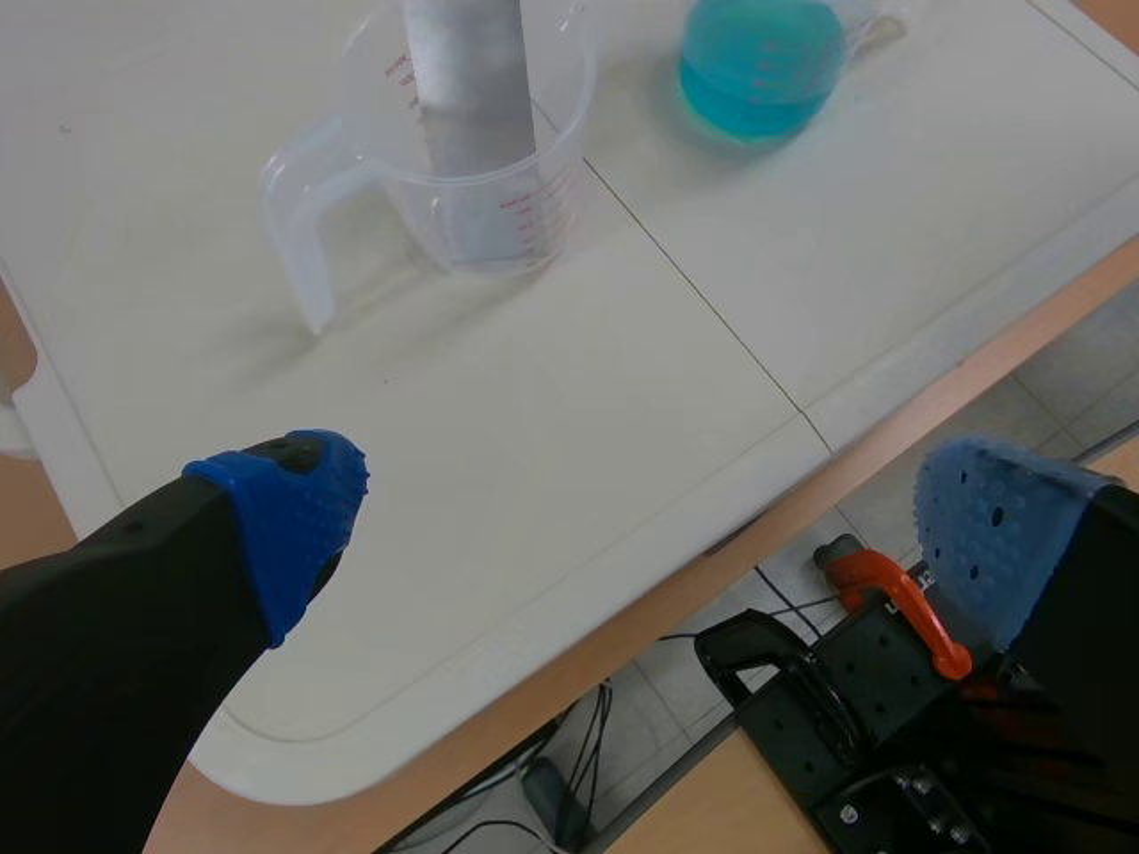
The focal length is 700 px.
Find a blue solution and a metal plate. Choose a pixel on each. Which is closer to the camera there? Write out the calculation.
Blue solution: pixel (757, 72), depth ≈ 29.9 cm
Metal plate: pixel (461, 72), depth ≈ 25.9 cm
Depths: 25.9 < 29.9
Closer to the camera: metal plate
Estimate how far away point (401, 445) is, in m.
0.284
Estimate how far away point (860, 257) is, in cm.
31.4
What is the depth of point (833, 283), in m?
0.309
